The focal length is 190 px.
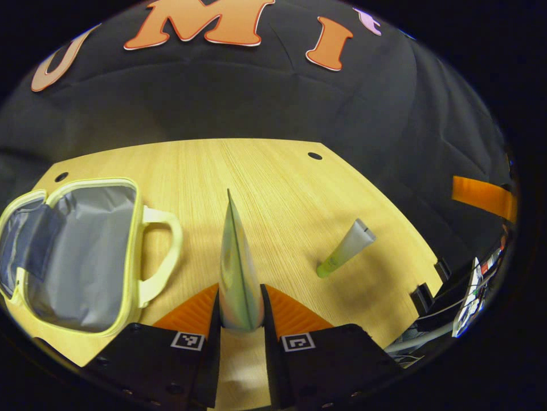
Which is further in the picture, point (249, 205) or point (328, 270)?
point (249, 205)

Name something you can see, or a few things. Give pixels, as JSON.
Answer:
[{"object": "suitcase", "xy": [73, 257]}]

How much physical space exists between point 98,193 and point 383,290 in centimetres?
60.6

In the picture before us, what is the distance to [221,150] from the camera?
52.2 centimetres

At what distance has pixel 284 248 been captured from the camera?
0.310 meters

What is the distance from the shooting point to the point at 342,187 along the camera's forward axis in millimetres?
527

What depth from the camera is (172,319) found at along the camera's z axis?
7.3cm

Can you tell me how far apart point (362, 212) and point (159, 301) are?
49.9cm

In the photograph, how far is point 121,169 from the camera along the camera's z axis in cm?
36.0

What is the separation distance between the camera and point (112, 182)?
0.758ft

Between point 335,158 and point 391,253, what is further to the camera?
point 335,158

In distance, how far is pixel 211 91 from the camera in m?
0.418

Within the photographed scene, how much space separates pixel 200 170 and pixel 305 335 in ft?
1.458

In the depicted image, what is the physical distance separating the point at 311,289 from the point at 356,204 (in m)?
0.320

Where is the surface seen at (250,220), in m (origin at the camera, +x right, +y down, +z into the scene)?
(-0.042, 0.031, 0.341)

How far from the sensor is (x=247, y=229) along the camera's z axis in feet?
1.051

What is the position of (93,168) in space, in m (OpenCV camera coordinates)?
(-0.529, -0.136, 0.332)

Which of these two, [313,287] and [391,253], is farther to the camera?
[391,253]
